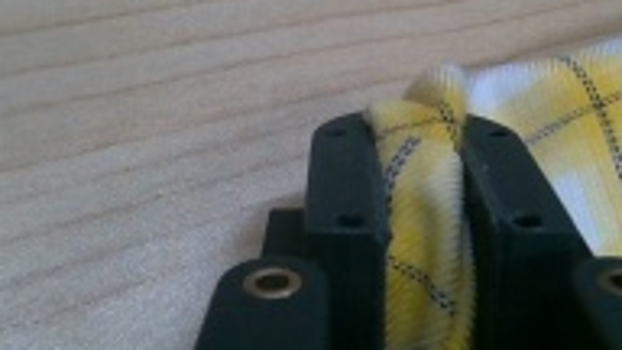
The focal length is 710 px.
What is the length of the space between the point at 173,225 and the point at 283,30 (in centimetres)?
4.4

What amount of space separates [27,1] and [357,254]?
7.2 centimetres

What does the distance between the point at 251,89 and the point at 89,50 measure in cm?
2.6

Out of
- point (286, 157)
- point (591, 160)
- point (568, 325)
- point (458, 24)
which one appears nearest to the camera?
point (568, 325)

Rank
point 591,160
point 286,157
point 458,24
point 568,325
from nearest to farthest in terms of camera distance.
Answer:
point 568,325
point 591,160
point 286,157
point 458,24

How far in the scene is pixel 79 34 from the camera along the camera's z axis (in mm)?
112

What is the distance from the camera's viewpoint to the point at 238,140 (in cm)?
11.3

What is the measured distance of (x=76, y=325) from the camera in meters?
0.092

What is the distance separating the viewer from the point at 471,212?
0.081m

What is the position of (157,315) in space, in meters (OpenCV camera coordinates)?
(-0.021, 0.019, 0.096)

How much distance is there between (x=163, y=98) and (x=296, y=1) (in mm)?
35

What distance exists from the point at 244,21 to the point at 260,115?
20 millimetres

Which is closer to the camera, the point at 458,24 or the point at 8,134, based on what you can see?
the point at 8,134

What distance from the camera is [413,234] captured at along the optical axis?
83mm

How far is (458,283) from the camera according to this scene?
0.081m

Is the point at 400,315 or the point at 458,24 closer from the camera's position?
the point at 400,315

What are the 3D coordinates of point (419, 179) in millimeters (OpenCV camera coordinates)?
(13, 0, 83)

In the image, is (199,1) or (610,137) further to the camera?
(199,1)

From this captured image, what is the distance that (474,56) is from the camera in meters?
0.143

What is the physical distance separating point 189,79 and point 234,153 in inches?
0.59

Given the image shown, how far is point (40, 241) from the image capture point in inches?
3.76

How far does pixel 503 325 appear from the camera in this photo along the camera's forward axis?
0.073 m

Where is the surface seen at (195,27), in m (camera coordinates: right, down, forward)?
(-0.020, -0.025, 0.121)
